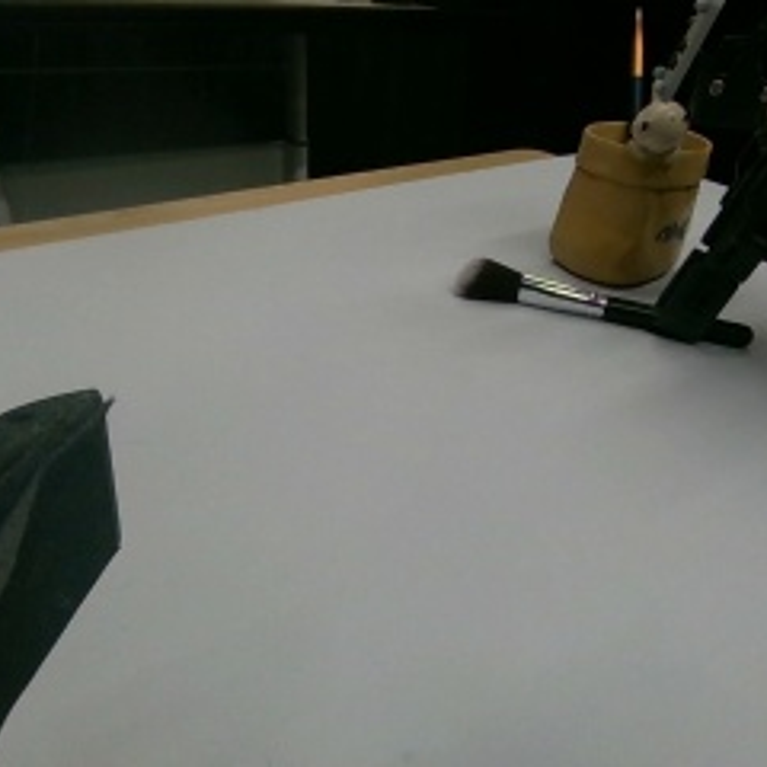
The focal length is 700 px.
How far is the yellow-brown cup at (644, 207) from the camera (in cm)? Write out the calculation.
Physical size ≈ 7.1 cm
Edges: (569, 183), (687, 222)
Size in the image = √((687 - 569)² + (222 - 183)²) = 124 px
Depth = focal length × physical size / size in the image = 700 × 7.1 / 124 = 40.1 cm
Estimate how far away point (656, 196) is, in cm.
37.9
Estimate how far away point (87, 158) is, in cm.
166.1
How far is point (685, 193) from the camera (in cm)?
38.6
